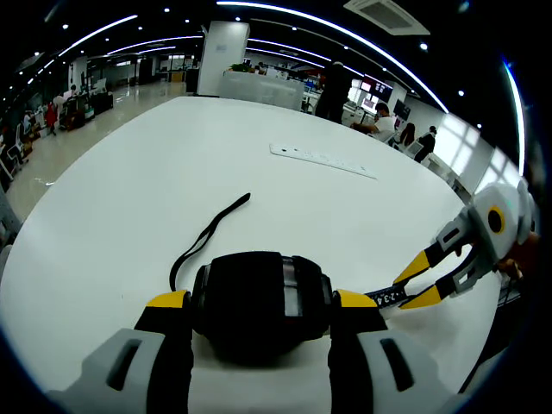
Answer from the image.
### From the camera, how far is the black tape measure seen at 260,294 (cm)? Leave out the unit.
7.6

### I'm checking: the point at 386,82 further than 220 cm from the camera?
Yes.

### As seen in the photo, which lies farther from the camera: the point at 293,348 or the point at 418,226?
point at 418,226

